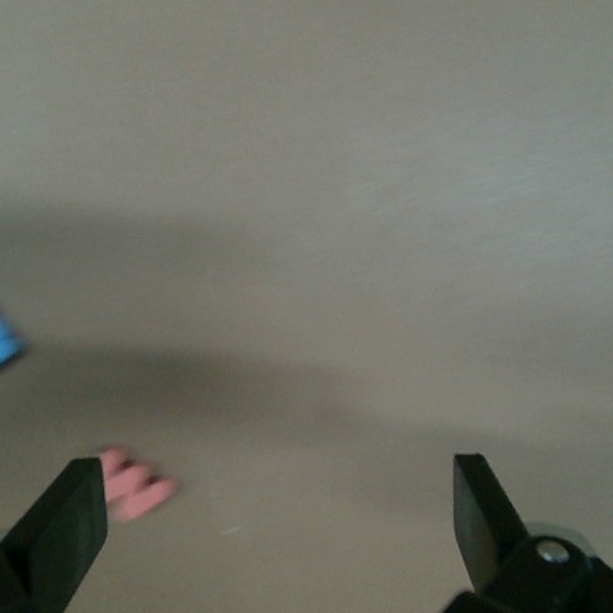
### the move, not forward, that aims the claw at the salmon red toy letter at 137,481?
left: 7.1 cm, down: 5.9 cm

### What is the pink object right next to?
The pink object is next to the left gripper finger.

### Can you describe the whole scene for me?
A plain greyish-beige surface fills most of the view, with soft shadows running across it. Two dark gripper fingers reach in from the bottom corners, and a few small colourful things can be seen towards the left.

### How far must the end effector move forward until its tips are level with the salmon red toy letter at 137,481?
10.0 cm

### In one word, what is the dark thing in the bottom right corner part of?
Gripper

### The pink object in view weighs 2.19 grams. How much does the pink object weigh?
2.19 grams

